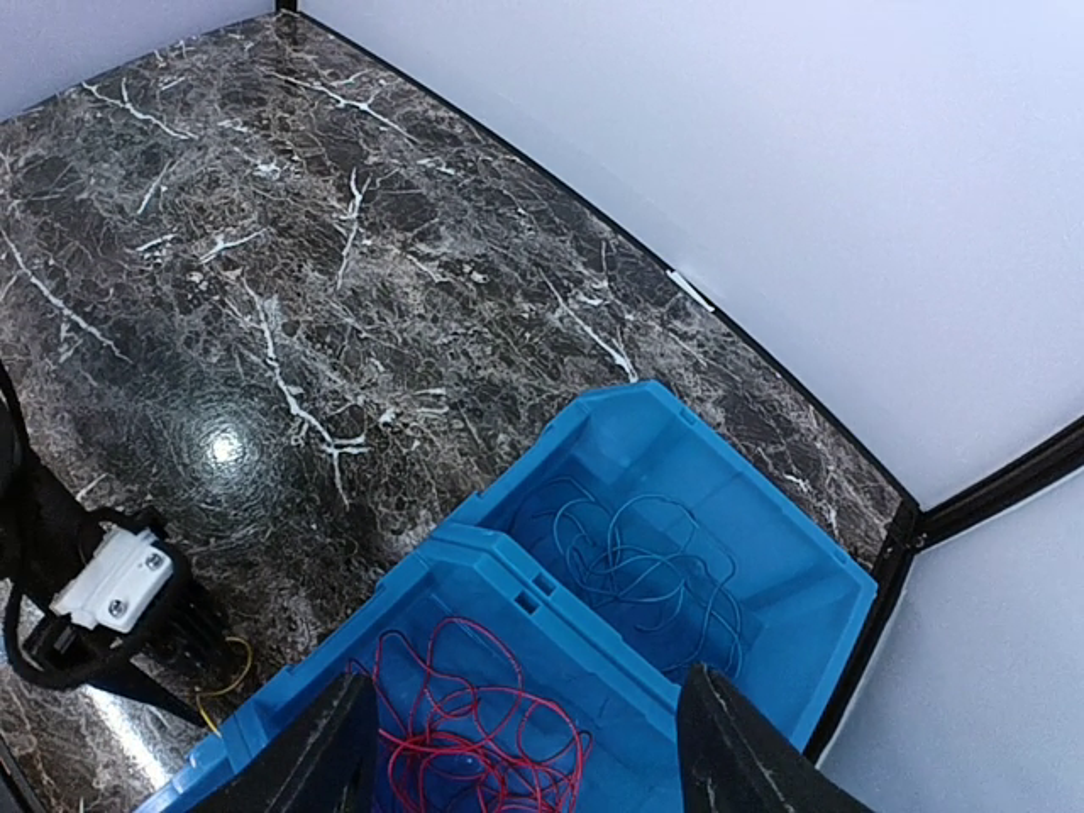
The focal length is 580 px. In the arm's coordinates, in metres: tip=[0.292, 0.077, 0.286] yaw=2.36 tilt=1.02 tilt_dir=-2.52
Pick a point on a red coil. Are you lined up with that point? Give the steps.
Red coil: pixel (449, 729)
Spot straight below the gripper: (417, 717)
Error right in the picture ~ 0.020 m
Error up in the picture ~ -0.006 m
Picture right, in the arm's axes = (cos(yaw), sin(yaw)) = (cos(2.36), sin(2.36)) = (-0.710, 0.704)
Picture up, in the arm's axes = (-sin(yaw), cos(yaw)) = (-0.704, -0.710)
Move = error right * picture right + error up * picture up = 0.020 * (-0.710, 0.704) + (-0.006) * (-0.704, -0.710) = (-0.010, 0.018) m
Target = tip + move = (0.292, 0.077) + (-0.010, 0.018) = (0.282, 0.095) m
Distance to move = sqrt((-0.010)**2 + 0.018**2) = 0.021 m
Lined up (within 0.02 m)? 0.021 >= 0.02, so no
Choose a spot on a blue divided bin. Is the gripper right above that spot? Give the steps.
Blue divided bin: pixel (630, 500)
Spot straight below the gripper: (417, 717)
Error right in the picture ~ 0.143 m
Error up in the picture ~ 0.153 m
Picture right, in the arm's axes = (cos(yaw), sin(yaw)) = (cos(2.36), sin(2.36)) = (-0.710, 0.704)
Picture up, in the arm's axes = (-sin(yaw), cos(yaw)) = (-0.704, -0.710)
Move = error right * picture right + error up * picture up = 0.143 * (-0.710, 0.704) + 0.153 * (-0.704, -0.710) = (-0.209, -0.008) m
Target = tip + move = (0.292, 0.077) + (-0.209, -0.008) = (0.083, 0.069) m
Distance to move = sqrt((-0.209)**2 + (-0.008)**2) = 0.209 m
Lined up (within 0.02 m)? 0.209 >= 0.02, so no
